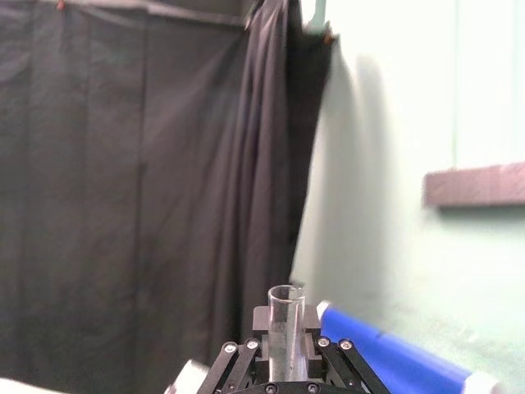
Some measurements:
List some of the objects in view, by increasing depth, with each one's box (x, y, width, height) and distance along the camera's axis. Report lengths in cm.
blue roll: [322, 308, 150, 86], 39.5 cm
black curtain: [0, 0, 331, 394], 117.6 cm

